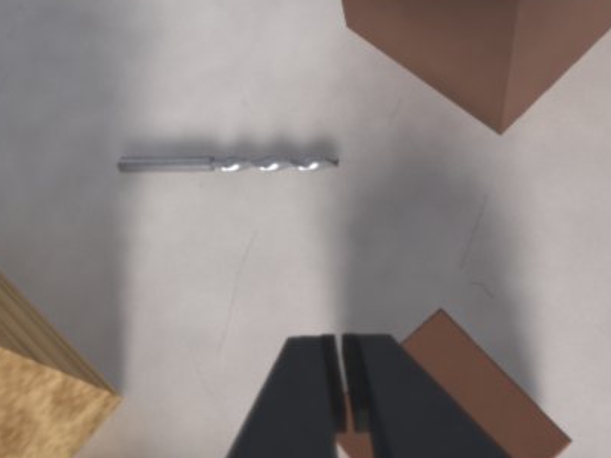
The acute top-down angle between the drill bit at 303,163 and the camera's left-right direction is 5 deg.
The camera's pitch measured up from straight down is 25 deg.
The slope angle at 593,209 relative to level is 0 deg.
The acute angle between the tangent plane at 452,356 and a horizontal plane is 0 deg.
